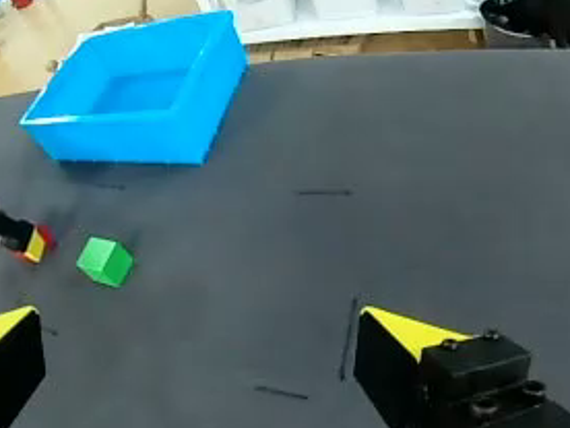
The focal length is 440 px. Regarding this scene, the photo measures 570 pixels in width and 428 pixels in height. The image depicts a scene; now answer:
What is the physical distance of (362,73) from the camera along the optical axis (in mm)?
421

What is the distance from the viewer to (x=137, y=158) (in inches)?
16.73

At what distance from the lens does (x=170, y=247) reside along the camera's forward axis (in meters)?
0.359

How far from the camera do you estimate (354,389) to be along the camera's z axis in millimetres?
254

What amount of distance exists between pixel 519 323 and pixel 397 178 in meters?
0.148

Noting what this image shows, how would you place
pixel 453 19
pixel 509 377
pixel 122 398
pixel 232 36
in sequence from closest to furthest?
pixel 509 377 → pixel 122 398 → pixel 232 36 → pixel 453 19

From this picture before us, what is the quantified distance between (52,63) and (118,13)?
1.517 ft

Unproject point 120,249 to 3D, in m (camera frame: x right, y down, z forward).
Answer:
(-0.134, 0.031, 0.343)

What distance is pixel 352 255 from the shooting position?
0.310m

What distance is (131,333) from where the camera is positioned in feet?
1.040

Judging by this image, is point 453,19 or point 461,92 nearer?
point 461,92

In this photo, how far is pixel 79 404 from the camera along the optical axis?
288 mm

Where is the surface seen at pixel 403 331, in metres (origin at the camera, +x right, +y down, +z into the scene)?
(0.028, 0.028, 0.098)

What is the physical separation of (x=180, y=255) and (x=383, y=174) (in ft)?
0.576

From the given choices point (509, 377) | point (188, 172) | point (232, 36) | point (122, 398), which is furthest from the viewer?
point (232, 36)

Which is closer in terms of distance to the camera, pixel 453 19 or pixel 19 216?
pixel 19 216

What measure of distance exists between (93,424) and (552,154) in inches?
15.99

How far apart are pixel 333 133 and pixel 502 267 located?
19.0 cm

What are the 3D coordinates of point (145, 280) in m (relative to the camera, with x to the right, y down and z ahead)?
(-0.112, 0.056, 0.344)

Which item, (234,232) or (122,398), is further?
(234,232)

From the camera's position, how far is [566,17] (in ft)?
2.612

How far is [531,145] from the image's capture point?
0.315 m

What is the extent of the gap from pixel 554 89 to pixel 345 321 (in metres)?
0.280
